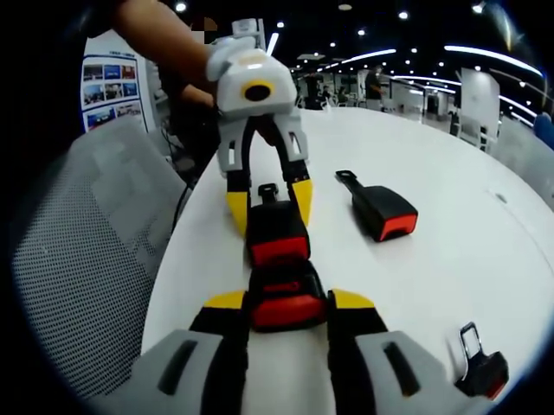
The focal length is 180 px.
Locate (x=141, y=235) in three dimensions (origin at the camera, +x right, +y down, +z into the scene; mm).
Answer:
(-174, 30, 173)

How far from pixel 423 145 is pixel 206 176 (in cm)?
61.3

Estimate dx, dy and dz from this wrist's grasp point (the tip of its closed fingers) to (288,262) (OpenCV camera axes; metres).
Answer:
(0.000, -0.024, 0.006)

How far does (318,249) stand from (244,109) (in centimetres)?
14.6

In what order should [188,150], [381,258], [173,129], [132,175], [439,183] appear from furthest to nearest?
[188,150] → [173,129] → [439,183] → [132,175] → [381,258]

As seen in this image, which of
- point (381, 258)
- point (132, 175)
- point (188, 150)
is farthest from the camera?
point (188, 150)

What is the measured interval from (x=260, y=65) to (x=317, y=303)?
180 mm

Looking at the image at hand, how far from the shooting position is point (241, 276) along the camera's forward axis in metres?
0.15

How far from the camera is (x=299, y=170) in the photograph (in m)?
0.18

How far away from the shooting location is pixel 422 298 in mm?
102

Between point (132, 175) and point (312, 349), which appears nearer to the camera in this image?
point (312, 349)

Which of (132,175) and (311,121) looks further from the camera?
(311,121)

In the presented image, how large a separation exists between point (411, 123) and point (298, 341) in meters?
1.19

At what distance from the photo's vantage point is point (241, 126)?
17.3 centimetres

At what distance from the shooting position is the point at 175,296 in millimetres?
130

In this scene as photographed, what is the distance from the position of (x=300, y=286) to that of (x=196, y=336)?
0.07 metres

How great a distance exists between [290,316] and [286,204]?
113mm

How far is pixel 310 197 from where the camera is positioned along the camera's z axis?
182 millimetres

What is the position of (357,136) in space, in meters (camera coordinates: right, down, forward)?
(0.221, -0.228, 0.486)

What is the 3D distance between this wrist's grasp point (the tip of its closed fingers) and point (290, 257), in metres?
0.03

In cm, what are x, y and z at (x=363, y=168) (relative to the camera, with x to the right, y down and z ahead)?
(14.1, -7.7, 29.8)

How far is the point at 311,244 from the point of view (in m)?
0.17

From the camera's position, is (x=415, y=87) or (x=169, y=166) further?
(x=415, y=87)

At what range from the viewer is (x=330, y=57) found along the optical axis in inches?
164.83

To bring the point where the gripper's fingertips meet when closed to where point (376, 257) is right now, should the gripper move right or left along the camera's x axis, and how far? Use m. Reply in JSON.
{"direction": "right", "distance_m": 0.080}

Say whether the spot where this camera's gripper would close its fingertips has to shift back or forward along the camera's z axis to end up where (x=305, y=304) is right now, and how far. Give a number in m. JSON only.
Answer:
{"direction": "back", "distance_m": 0.027}

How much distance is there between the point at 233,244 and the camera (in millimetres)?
180
